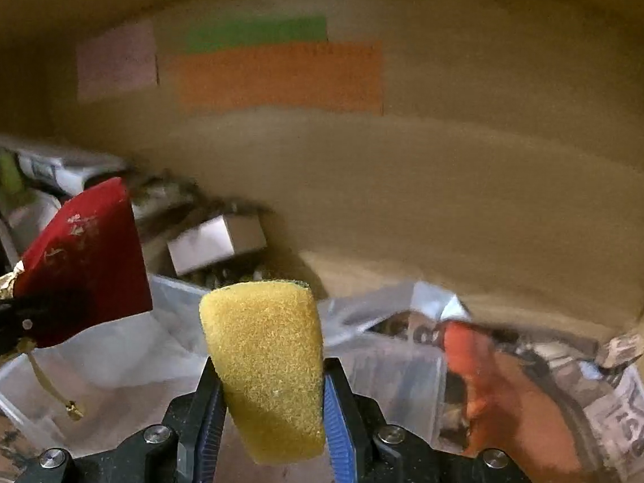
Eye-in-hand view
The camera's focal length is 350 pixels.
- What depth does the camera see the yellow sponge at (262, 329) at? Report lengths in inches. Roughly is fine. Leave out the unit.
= 4
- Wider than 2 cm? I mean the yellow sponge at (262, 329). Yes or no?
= Yes.
